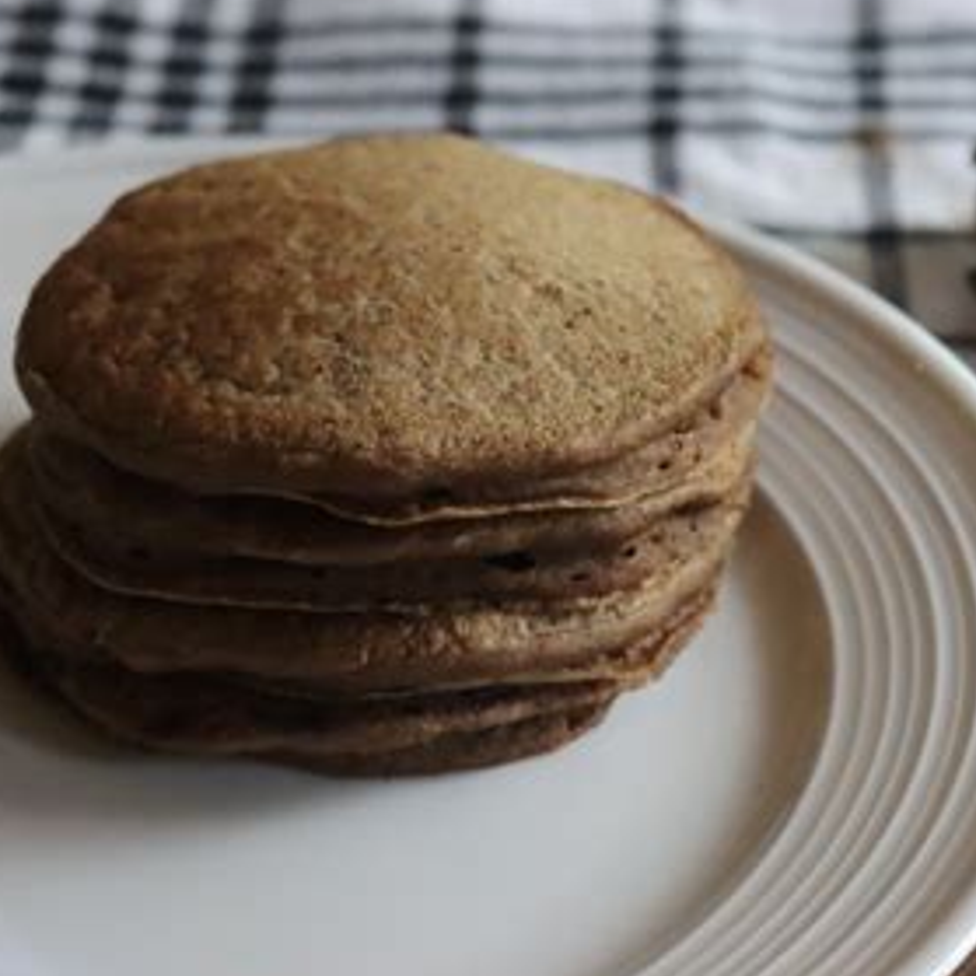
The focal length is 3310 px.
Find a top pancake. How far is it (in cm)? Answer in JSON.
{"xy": [379, 320], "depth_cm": 36.2}
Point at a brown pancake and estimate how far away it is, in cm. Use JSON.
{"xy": [330, 634], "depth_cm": 35.7}
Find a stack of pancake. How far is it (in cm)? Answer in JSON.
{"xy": [369, 460], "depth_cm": 34.7}
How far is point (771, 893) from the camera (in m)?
0.36
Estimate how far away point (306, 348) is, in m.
0.36
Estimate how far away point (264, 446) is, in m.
0.35
